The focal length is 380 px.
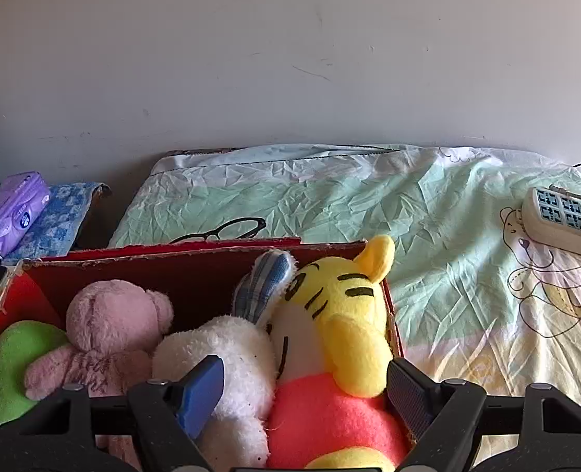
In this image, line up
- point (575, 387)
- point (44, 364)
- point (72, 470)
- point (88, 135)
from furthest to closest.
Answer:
point (88, 135)
point (575, 387)
point (44, 364)
point (72, 470)

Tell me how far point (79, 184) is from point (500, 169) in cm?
72.5

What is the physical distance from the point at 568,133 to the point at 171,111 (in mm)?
717

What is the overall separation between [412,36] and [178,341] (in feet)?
1.759

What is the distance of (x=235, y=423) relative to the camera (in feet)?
0.588

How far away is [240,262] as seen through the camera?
280 mm

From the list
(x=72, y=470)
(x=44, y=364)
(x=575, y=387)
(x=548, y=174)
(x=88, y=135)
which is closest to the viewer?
(x=72, y=470)

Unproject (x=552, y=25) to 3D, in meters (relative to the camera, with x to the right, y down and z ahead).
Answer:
(0.412, -0.352, 0.455)

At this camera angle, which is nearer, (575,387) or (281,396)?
(281,396)

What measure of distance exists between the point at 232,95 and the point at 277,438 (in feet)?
1.769

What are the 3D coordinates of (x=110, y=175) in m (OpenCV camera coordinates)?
(-0.356, -0.124, 0.711)

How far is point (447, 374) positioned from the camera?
1.073 ft

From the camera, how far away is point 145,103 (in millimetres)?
612

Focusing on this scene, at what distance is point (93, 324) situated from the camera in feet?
0.676

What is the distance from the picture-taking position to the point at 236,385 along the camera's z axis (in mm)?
185

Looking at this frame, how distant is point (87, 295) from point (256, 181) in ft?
1.235

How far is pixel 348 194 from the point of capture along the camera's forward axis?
535mm

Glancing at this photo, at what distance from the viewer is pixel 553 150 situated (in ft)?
1.982

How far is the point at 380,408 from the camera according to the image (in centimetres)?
18.8

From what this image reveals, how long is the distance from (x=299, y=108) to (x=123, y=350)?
49.7 cm

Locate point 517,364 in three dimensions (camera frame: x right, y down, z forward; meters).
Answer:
(0.226, 0.124, 0.325)

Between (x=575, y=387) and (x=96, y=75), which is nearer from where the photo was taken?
(x=575, y=387)

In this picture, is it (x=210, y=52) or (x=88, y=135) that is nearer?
(x=210, y=52)
